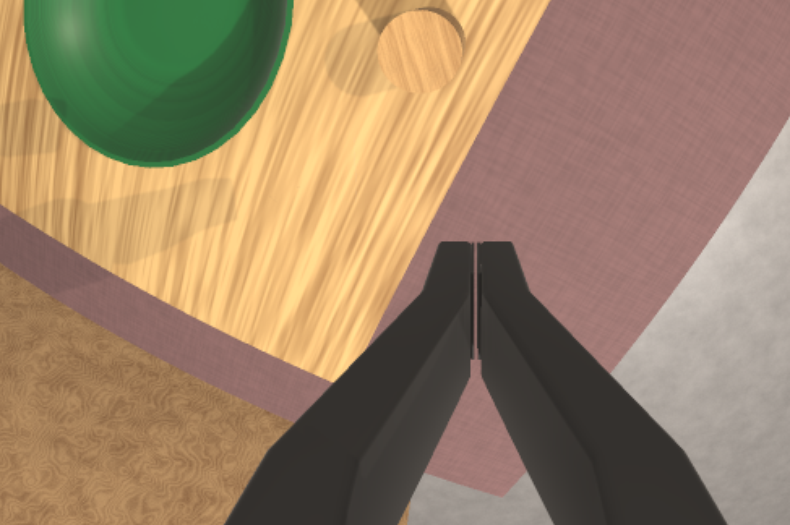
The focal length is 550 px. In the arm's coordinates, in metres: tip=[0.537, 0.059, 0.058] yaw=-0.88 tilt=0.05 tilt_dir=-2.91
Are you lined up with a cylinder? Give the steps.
Cylinder: at (422, 49)
Where the gripper would land: (482, 124)
Gap right in the image ≈ -0.025 m
Gap up in the image ≈ 0.042 m
Image right, in the arm's axes = (cos(yaw), sin(yaw)) = (cos(-0.88), sin(-0.88)) = (0.637, -0.771)
Image up, in the arm's axes = (-sin(yaw), cos(yaw)) = (0.771, 0.637)
Move = gap right * image right + gap up * image up = -0.025 * (0.637, -0.771) + 0.042 * (0.771, 0.637) = (0.016, 0.046) m
New position = tip + move = (0.537, 0.059) + (0.016, 0.046) = (0.553, 0.105) m
Length of the move = sqrt(0.016^2 + 0.046^2) = 0.049 m
Lined up (within 0.02 m)? 0.049 >= 0.02, so no
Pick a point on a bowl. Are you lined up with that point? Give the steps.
Bowl: at (159, 0)
Where the gripper would land: (482, 124)
Gap right in the image ≈ -0.168 m
Gap up in the image ≈ 0.075 m
Image right, in the arm's axes = (cos(yaw), sin(yaw)) = (cos(-0.88), sin(-0.88)) = (0.637, -0.771)
Image up, in the arm's axes = (-sin(yaw), cos(yaw)) = (0.771, 0.637)
Move = gap right * image right + gap up * image up = -0.168 * (0.637, -0.771) + 0.075 * (0.771, 0.637) = (-0.049, 0.177) m
New position = tip + move = (0.537, 0.059) + (-0.049, 0.177) = (0.488, 0.236) m
Length of the move = sqrt((-0.049)^2 + 0.177^2) = 0.184 m
Lined up (within 0.02 m)? 0.184 >= 0.02, so no
